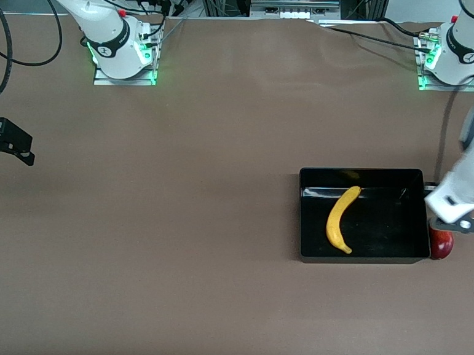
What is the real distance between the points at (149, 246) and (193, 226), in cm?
13.1
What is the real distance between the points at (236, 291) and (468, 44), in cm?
93.2
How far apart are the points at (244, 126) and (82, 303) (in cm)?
66.5
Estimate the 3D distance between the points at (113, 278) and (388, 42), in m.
1.107
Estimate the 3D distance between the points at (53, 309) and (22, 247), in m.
0.206
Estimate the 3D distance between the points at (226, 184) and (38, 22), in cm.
87.2
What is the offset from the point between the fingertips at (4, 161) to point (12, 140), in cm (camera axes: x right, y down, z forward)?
6.6, -1.9, -7.7
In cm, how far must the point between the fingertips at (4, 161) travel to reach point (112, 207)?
45.3
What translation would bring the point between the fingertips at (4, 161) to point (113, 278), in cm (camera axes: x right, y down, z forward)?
2.1, 25.4, 38.3
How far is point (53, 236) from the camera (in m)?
1.101
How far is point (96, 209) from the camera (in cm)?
112.5
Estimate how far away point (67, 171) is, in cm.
116.6
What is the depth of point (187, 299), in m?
1.046
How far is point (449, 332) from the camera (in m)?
1.016
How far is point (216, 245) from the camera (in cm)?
109.4
